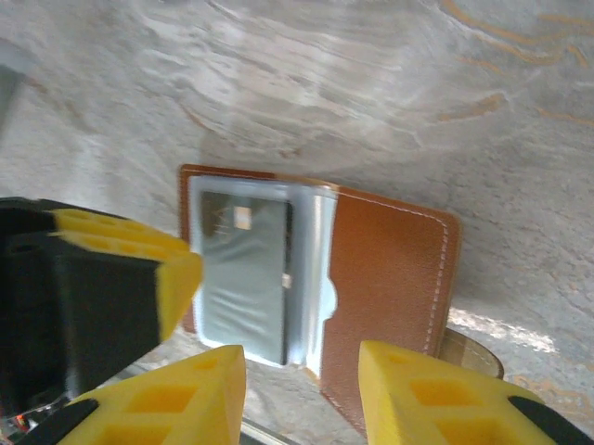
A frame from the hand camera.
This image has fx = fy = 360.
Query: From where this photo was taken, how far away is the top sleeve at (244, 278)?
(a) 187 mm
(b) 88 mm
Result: a
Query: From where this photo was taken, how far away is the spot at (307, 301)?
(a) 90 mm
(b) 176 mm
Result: b
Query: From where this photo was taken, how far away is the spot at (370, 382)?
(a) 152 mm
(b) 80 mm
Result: b
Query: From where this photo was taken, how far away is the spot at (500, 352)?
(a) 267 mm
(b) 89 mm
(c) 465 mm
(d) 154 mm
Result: d
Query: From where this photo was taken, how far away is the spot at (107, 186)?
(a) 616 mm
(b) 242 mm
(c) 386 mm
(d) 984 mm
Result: b
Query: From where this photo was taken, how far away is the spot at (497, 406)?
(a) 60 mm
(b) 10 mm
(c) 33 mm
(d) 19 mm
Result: a
